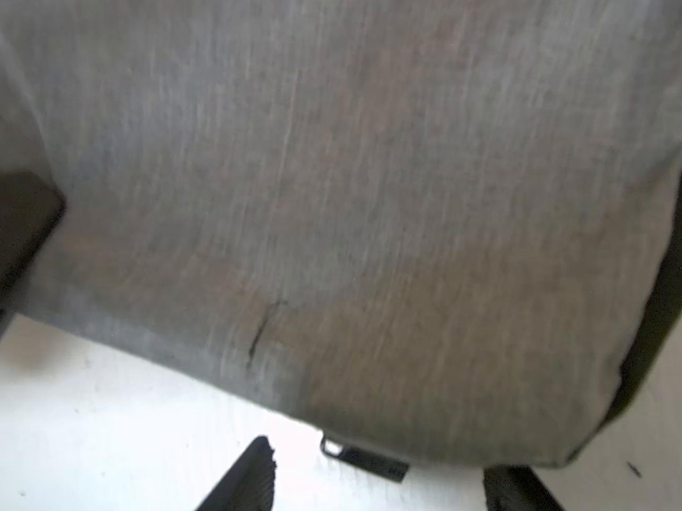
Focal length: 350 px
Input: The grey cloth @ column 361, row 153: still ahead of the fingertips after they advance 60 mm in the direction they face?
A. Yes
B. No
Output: B
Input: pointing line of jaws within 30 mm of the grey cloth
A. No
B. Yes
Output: A
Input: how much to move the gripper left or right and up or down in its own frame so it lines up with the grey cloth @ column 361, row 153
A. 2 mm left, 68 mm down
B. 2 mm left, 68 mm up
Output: B
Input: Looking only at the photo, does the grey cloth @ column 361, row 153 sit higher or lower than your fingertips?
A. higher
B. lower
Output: A
